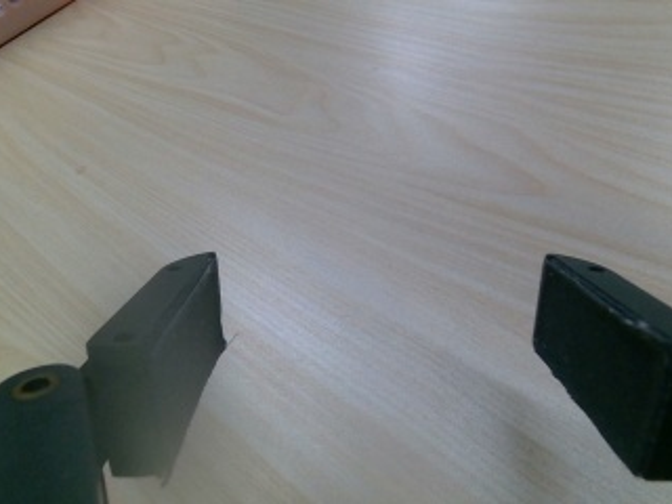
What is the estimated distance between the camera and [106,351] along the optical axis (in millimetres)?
65

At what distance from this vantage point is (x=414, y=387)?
0.138m

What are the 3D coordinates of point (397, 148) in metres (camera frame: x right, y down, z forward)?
(0.027, -0.045, 0.198)

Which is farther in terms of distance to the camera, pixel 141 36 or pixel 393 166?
pixel 141 36

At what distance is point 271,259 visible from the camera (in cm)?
17.8

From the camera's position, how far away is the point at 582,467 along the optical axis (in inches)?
4.60

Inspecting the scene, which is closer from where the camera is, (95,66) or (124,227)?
(124,227)

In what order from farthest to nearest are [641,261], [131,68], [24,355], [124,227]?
[131,68] > [124,227] > [24,355] > [641,261]

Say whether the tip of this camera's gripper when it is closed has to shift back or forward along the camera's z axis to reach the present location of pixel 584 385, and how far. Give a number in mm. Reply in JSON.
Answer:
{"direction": "back", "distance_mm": 27}

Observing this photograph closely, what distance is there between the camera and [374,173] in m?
0.192

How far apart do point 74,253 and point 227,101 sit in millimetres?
109

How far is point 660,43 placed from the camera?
0.663 ft

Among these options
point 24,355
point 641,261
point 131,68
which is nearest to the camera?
point 641,261

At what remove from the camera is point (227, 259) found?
18.3 cm

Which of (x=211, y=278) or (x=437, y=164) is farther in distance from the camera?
(x=437, y=164)

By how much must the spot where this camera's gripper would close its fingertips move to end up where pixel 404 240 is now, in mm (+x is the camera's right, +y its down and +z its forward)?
(16, -11, 57)

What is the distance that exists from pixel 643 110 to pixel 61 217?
0.262 m

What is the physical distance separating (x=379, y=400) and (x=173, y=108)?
0.653 ft

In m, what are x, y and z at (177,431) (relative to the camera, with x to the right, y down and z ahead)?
(-0.027, 0.030, 0.077)

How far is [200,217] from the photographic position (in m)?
0.200

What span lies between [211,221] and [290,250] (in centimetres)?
4.2

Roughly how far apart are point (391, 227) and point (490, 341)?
56 millimetres

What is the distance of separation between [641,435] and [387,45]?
22.5 cm

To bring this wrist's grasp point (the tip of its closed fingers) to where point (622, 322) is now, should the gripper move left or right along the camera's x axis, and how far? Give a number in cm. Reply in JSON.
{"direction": "right", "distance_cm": 3.7}

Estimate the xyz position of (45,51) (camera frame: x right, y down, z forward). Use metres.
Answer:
(-0.216, -0.149, 0.337)

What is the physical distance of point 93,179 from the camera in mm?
232

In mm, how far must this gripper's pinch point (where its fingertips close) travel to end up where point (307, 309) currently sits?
54
